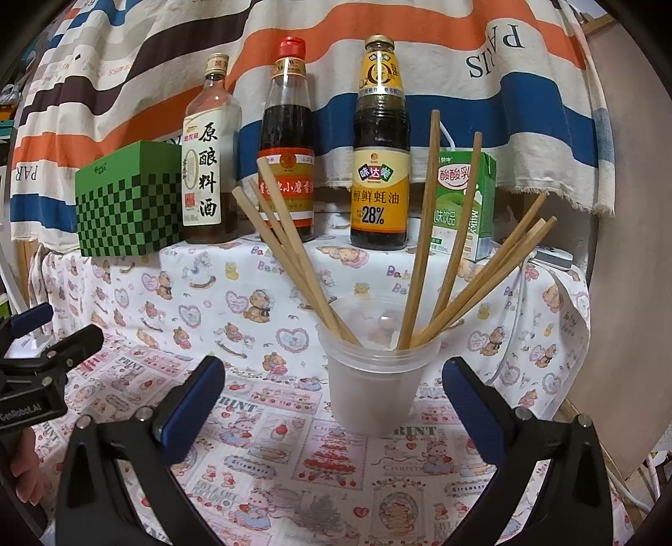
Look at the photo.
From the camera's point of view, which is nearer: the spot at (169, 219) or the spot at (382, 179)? Closer: the spot at (382, 179)
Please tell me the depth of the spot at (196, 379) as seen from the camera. I'd say 8.2 cm.
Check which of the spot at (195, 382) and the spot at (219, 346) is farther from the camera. It's the spot at (219, 346).
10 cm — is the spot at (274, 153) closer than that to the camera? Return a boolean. False
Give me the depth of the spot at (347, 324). Close to 24.7 cm.
